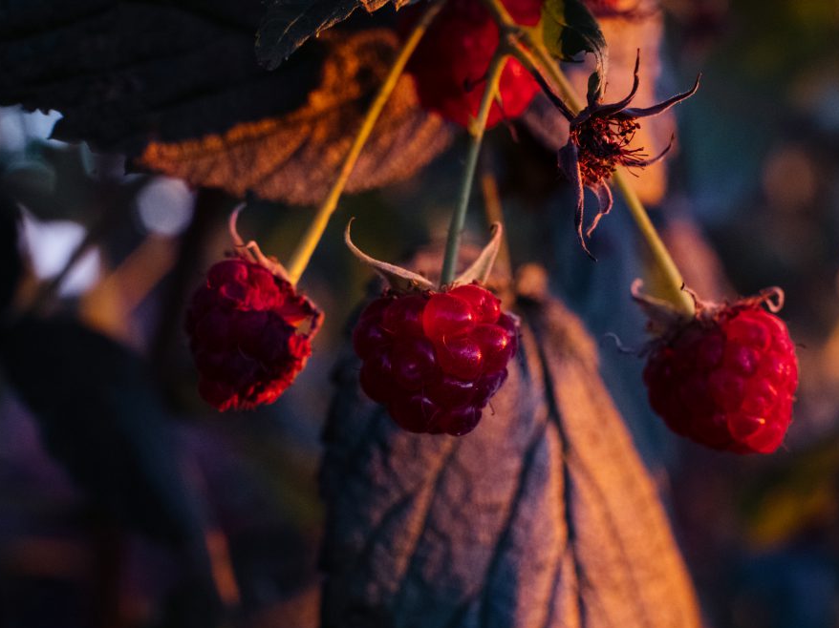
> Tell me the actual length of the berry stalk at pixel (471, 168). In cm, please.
Approximately 2.6 cm.
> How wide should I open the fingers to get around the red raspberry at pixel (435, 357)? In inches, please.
Probably around 0.7 in.
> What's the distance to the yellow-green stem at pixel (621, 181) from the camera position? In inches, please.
Around 5.8 in.
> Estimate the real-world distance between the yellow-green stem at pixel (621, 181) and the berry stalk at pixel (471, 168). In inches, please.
The distance is about 0.7 in.
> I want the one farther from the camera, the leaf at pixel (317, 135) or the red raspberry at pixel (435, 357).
The farther one is the leaf.
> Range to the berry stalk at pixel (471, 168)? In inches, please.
Maybe 5.7 in.
